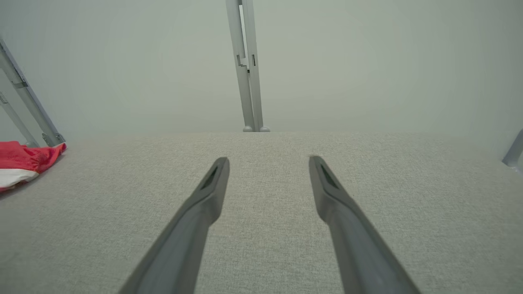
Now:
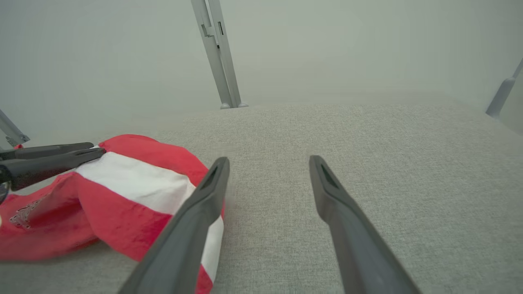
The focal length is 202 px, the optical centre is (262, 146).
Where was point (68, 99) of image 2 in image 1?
[106, 106]
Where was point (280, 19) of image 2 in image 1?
[308, 56]
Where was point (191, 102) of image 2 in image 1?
[216, 120]
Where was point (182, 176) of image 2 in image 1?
hidden
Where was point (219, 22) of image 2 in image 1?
[253, 55]
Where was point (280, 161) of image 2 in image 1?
[302, 186]
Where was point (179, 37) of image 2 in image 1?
[215, 63]
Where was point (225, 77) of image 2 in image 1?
[251, 102]
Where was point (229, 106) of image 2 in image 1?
[252, 129]
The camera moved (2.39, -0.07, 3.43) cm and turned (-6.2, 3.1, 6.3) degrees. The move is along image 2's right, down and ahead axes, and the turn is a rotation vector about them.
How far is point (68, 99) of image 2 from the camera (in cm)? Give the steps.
Same point in image 1: (106, 106)
Lens distortion: too large to triangulate
Depth by eye ≈ 75.6 cm
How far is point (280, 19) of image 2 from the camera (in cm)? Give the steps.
Same point in image 1: (308, 56)
Lens distortion: small
Corrected for the turn = (308, 56) rotated by (6.2, -3.1, -6.3) degrees = (287, 25)
Shift in x = 287 − 280 = 7 px, too small to triangulate
Depth by eye ≈ 56.2 cm
